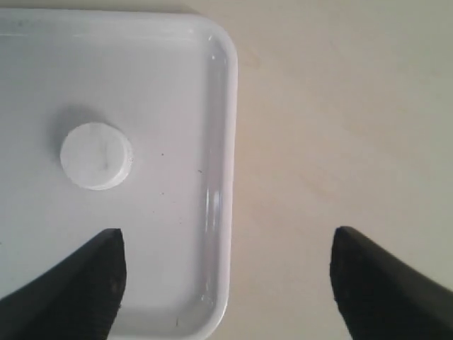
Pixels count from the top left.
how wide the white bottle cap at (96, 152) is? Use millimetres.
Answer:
Close to 42 mm.
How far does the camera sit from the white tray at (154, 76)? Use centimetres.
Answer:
Around 22.7 cm.
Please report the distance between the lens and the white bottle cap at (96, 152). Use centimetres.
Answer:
21.1 cm or so.
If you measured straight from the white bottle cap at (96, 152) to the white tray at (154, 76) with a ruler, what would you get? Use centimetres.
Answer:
~6.1 cm
